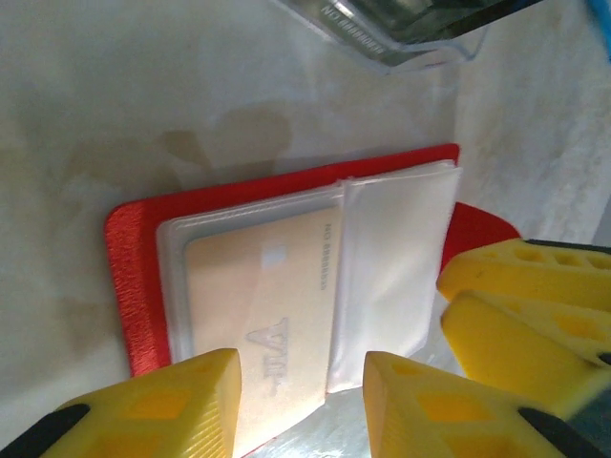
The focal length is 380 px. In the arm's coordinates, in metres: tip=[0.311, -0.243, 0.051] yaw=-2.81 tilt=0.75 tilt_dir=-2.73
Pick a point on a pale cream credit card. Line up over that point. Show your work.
Pale cream credit card: pixel (277, 305)
Spot straight below the gripper: (240, 320)
Gap right in the picture ≈ 0.013 m
Gap up in the picture ≈ 0.000 m
Picture right, in the arm's axes = (cos(yaw), sin(yaw)) = (cos(-2.81), sin(-2.81)) = (-0.946, -0.326)
Picture up, in the arm's axes = (-sin(yaw), cos(yaw)) = (0.326, -0.946)
Move = gap right × picture right + gap up × picture up = 0.013 × (-0.946, -0.326) + 0.000 × (0.326, -0.946) = (-0.012, -0.004) m
New position = tip + move = (0.311, -0.243) + (-0.012, -0.004) = (0.299, -0.247) m
Distance to move = √((-0.012)² + (-0.004)²) = 0.013 m
Already lined up (within 0.02 m)? 0.013 < 0.02, so yes
